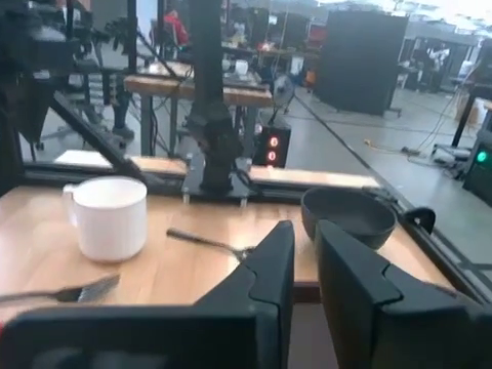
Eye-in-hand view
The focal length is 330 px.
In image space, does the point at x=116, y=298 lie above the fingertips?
No.
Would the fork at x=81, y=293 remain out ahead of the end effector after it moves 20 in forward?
No.
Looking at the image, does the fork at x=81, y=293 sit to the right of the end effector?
No.
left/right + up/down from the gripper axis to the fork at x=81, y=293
9.3 in to the left, 7.6 in down.
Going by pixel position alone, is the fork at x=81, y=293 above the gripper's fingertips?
No.
